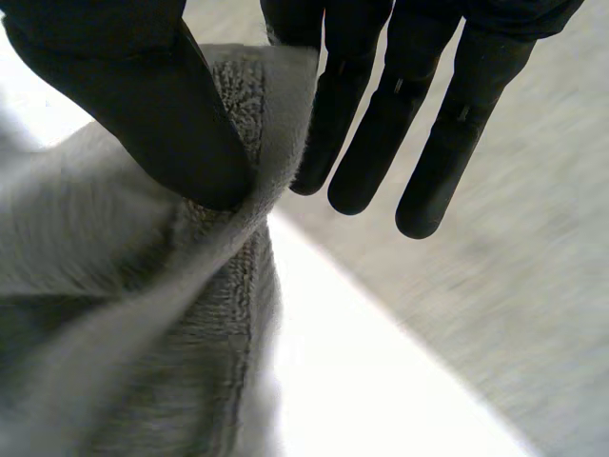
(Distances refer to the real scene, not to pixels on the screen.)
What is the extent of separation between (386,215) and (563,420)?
358 millimetres

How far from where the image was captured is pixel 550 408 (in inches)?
19.63

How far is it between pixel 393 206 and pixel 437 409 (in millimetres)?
268

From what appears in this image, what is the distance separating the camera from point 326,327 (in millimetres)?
418

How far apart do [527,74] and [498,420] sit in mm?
469

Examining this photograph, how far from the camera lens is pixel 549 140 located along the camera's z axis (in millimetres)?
471

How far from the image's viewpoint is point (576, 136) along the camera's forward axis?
46.1cm

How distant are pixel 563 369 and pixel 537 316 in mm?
76

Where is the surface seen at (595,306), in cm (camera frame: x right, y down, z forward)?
(37.3, 10.2, 47.1)

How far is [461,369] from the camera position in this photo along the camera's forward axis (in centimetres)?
53.3

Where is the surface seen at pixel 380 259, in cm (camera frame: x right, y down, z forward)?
(11.7, 5.1, 55.7)

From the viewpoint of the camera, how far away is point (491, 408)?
20.64 inches

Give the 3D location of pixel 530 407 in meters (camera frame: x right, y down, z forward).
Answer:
(0.314, 0.250, 0.507)

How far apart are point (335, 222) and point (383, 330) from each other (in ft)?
0.572

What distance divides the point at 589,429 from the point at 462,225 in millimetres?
309

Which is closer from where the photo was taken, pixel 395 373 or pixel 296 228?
pixel 395 373

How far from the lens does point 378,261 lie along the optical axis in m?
0.559

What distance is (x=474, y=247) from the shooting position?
512mm

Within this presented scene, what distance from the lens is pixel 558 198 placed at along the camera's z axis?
1.554 feet
